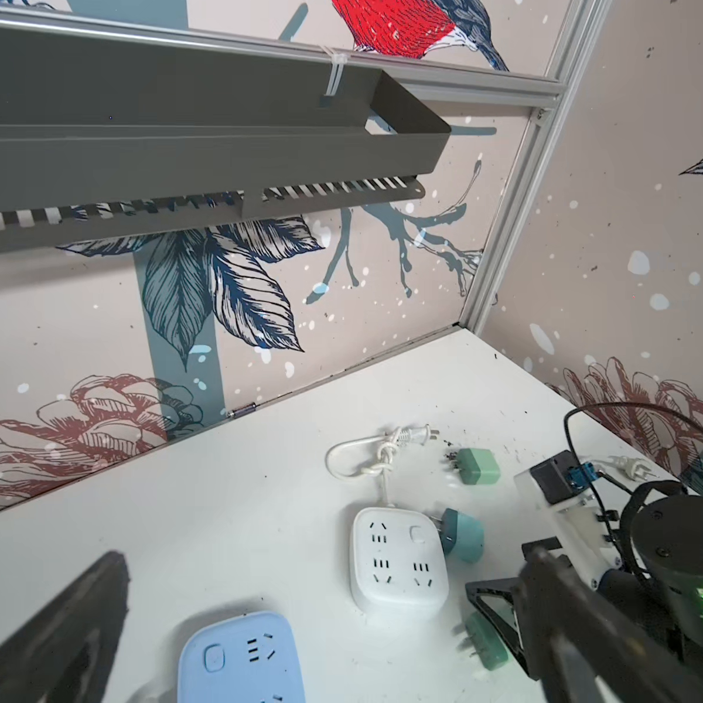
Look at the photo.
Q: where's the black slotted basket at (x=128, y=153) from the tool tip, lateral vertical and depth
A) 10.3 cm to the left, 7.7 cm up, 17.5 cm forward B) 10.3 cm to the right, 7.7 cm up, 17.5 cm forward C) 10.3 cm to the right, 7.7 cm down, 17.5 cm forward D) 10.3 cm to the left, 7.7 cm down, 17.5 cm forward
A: A
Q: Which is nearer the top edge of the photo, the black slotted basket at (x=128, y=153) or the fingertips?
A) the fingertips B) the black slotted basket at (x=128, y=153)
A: B
